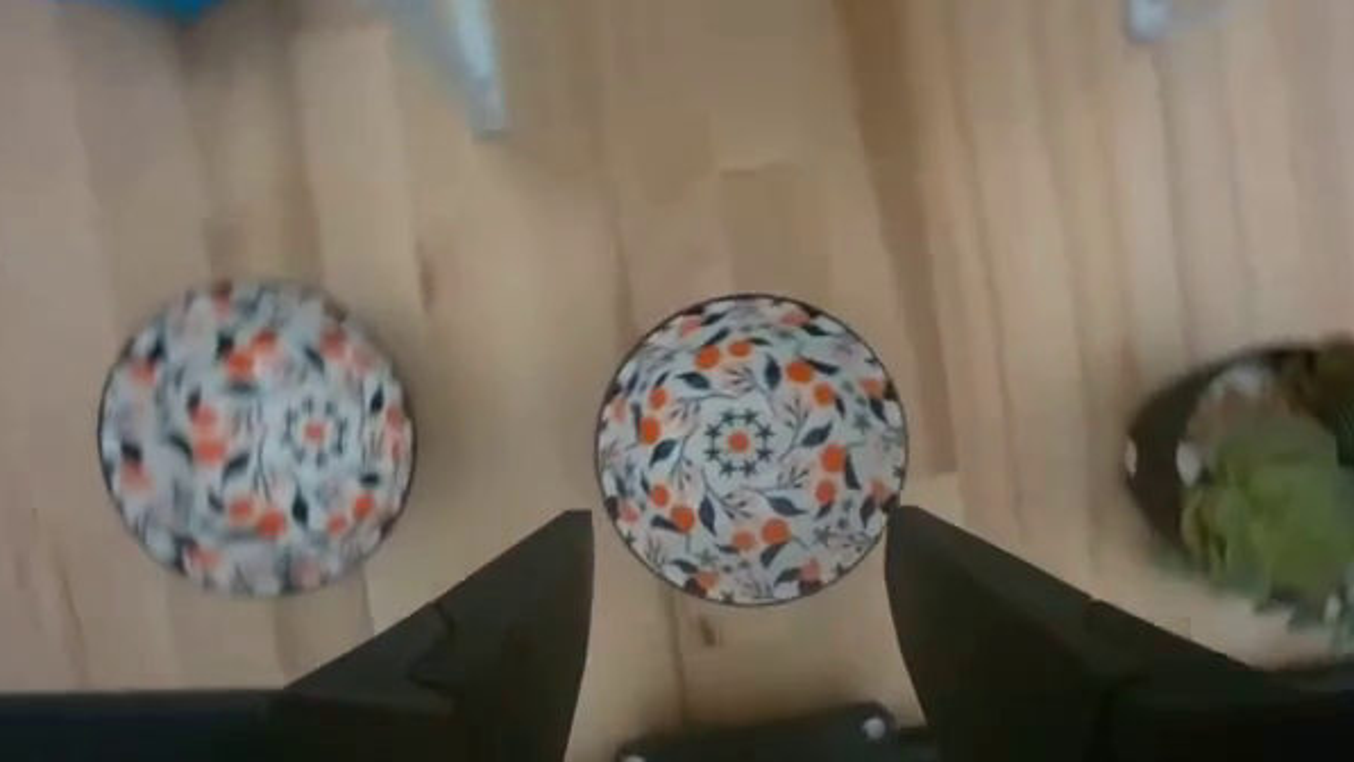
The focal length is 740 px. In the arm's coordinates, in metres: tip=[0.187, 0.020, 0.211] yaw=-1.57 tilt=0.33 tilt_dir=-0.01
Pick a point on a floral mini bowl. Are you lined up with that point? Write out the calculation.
Floral mini bowl: pixel (749, 445)
Where the gripper would land: (700, 440)
Gap right in the image ≈ 0.022 m
Gap up in the image ≈ -0.003 m
Image right, in the arm's axes = (cos(yaw), sin(yaw)) = (cos(-1.57), sin(-1.57)) = (0.001, -1.000)
Image up, in the arm's axes = (-sin(yaw), cos(yaw)) = (1.000, 0.001)
Move = gap right × image right + gap up × image up = 0.022 × (0.001, -1.000) + (-0.003) × (1.000, 0.001) = (-0.003, -0.022) m
Target = tip + move = (0.187, 0.020) + (-0.003, -0.022) = (0.184, -0.002) m
Distance to move = √((-0.003)² + (-0.022)²) = 0.022 m
Lined up (within 0.02 m)? 0.022 ≥ 0.02, so no
